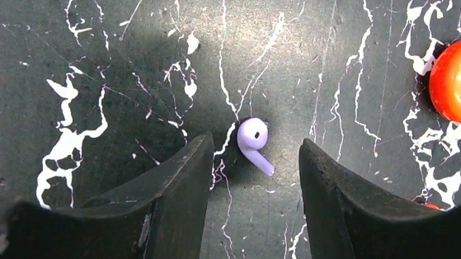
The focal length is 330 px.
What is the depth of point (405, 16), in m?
0.181
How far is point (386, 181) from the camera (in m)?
0.195
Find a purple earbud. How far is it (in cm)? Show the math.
Pixel: (251, 137)
Endpoints: (249, 119), (258, 168)
Size in pixels = sqrt((258 - 249)**2 + (168 - 119)**2) = 50 px
Real size ~ 2.6 cm
Depth = focal length * real size / size in pixels = 330 * 2.6 / 50 = 17.2 cm
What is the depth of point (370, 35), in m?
0.178
